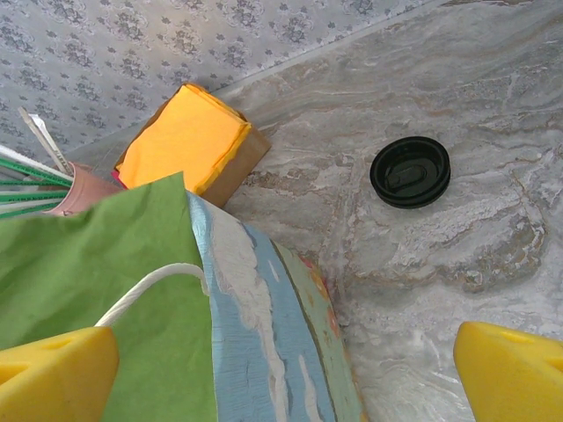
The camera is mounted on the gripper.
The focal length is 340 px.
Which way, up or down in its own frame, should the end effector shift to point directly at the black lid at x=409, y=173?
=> down
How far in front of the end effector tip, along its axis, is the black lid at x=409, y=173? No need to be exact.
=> ~33 cm
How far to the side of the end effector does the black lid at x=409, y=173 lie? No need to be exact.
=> 15 cm right
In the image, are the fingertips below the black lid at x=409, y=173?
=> yes
